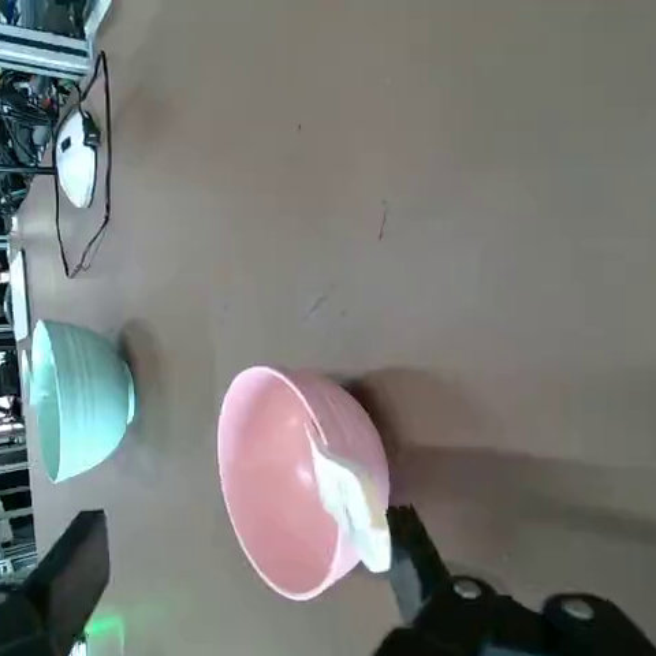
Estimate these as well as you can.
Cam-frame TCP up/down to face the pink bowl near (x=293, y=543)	Down.
